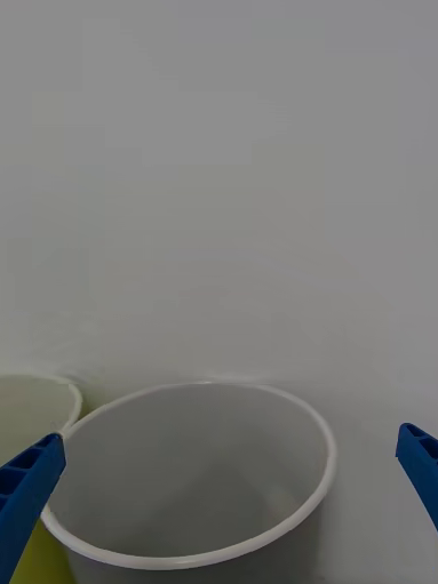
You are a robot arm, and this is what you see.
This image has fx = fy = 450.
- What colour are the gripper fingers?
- The gripper fingers are blue.
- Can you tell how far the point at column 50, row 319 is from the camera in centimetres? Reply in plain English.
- About 43.8 centimetres.
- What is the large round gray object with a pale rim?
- An open bin.
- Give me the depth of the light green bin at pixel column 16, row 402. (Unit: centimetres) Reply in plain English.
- Somewhere near 45.7 centimetres.
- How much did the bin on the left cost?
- Can't tell from the photo.
